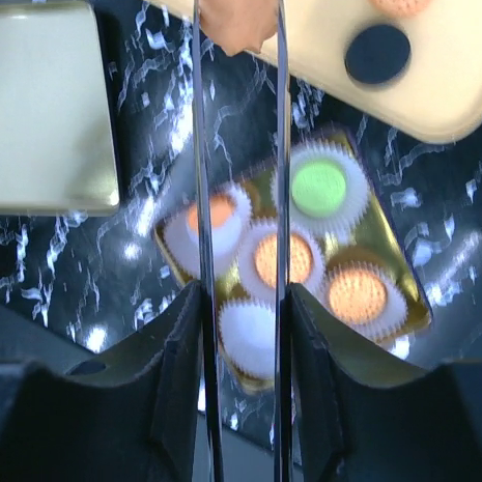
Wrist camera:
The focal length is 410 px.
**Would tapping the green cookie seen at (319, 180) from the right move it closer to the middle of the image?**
yes

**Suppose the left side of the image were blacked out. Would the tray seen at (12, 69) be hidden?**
yes

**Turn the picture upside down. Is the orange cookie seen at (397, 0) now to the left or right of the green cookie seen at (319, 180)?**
left

